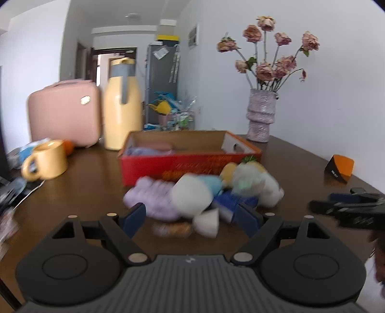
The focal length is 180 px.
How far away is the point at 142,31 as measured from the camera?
3.635 m

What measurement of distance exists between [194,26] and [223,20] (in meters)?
0.913

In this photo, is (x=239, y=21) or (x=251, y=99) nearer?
(x=251, y=99)

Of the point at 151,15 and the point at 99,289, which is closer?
the point at 99,289

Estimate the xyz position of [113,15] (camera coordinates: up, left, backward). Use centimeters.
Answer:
(308.6, 164.9, -262.5)

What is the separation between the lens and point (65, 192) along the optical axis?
0.322 meters

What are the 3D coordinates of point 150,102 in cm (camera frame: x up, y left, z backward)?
(103.2, 73.3, -306.2)

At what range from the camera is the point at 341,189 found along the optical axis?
391 millimetres

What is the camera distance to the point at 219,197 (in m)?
0.310

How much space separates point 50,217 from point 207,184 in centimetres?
30.6

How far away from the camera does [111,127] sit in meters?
0.556

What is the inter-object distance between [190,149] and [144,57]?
4538 millimetres

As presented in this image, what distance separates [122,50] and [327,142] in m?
4.897

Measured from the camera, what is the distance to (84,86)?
19.68 inches

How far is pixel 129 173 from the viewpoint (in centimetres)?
36.1

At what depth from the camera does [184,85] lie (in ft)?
8.787

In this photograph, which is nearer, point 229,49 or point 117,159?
point 117,159
